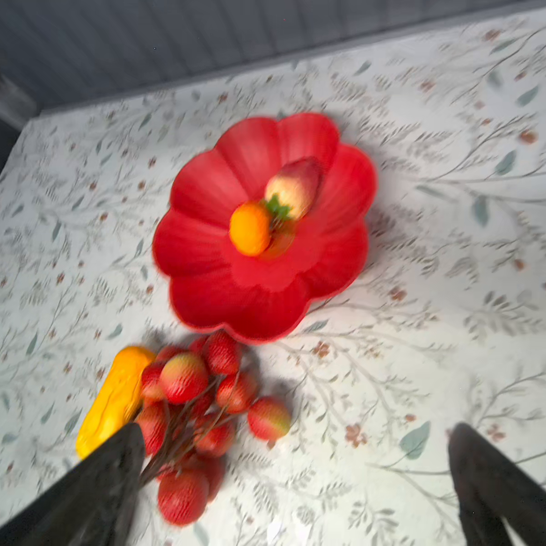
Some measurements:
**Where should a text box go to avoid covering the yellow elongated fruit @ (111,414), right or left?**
right

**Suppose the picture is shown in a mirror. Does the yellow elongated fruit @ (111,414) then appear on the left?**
no

